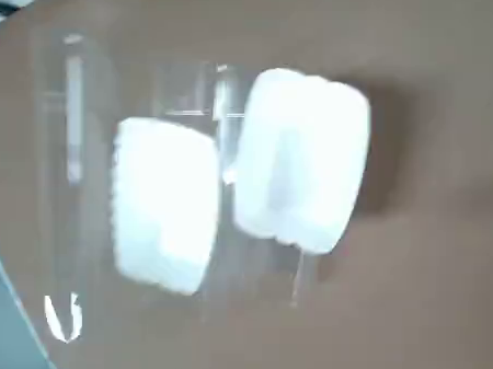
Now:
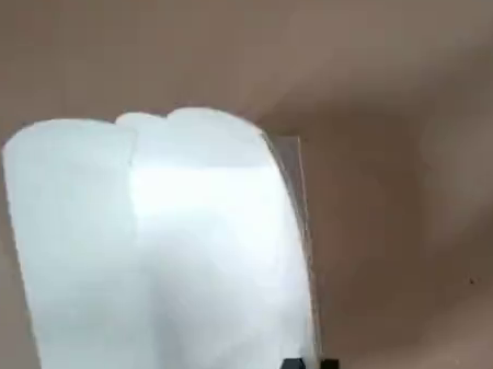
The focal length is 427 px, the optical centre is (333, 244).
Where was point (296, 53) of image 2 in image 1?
[353, 52]
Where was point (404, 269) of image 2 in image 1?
[378, 179]
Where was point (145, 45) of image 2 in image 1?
[268, 18]
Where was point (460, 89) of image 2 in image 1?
[428, 97]
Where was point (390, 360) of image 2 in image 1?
[358, 225]
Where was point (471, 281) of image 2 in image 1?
[409, 192]
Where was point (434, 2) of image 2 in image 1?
[428, 51]
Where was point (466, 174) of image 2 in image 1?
[420, 139]
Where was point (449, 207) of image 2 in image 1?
[408, 153]
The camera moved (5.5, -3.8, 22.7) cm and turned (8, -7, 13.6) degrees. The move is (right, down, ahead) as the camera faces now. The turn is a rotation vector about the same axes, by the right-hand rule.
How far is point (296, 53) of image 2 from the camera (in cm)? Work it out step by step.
Match in image 1: (353, 52)
Lens distortion: small
With the camera's turn undone = (353, 52) rotated by (-8, 7, -13.6) degrees = (366, 113)
Disparity in x = 366 - 296 = 70 px
Pixels from centre = 366 - 333 = 33 px
Depth = (focal length * move right - pixels from centre * move ahead) / disparity = (427 * 5.5 - 33 * 22.7) / 70 = (2348.5 - 749.1) / 70 = 1599.4 / 70 = 22.8 cm
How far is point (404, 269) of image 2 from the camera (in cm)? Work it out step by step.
Match in image 1: (378, 179)
Lens distortion: small
With the camera's turn undone = (378, 179) rotated by (-8, 7, -13.6) degrees = (421, 223)
Disparity in y = 223 - 269 = -46 px
Pixels from centre = 223 - 244 = -21 px
Depth = (focal length * move down - pixels from centre * move ahead) / disparity = (427 * (-3.8) - (-21) * 22.7) / (-46) = (-1622.6 - (-476.7)) / (-46) = -1145.9 / (-46) = 24.9 cm
